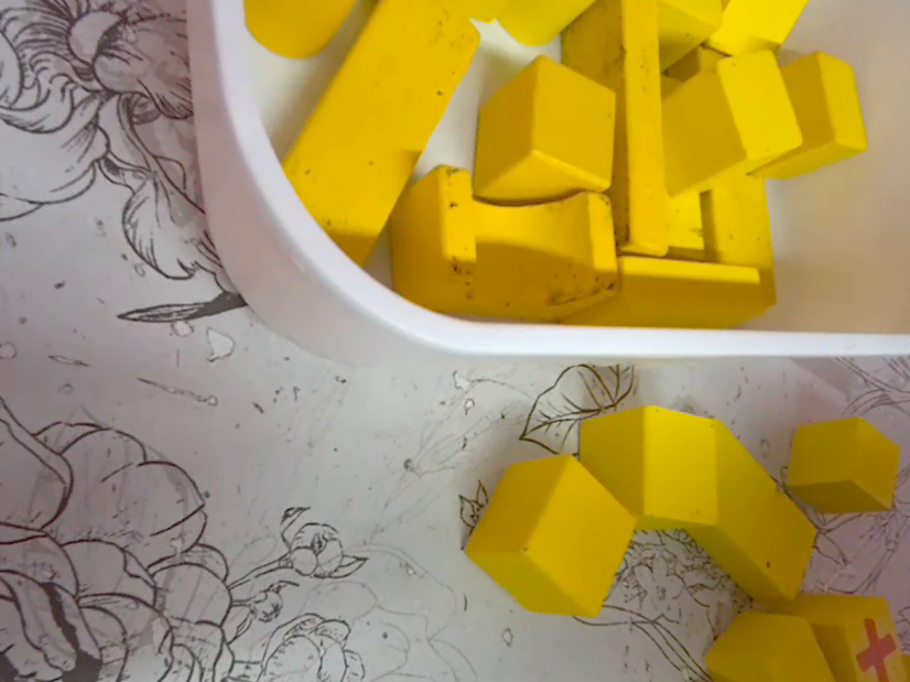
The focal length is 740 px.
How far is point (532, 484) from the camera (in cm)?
20.2
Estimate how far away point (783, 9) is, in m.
0.251
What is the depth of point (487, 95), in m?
0.234
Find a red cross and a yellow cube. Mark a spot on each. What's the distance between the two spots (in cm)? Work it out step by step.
Red cross: pixel (877, 653), depth ≈ 24.4 cm
Yellow cube: pixel (546, 543), depth ≈ 18.9 cm
Offset in the image plane ≈ 12.8 cm
Depth offset = 24.4 - 18.9 = 5.5 cm
Distance = √(offset in the image plane² + depth offset²) = √(12.8² + 5.5²) = 13.9 cm
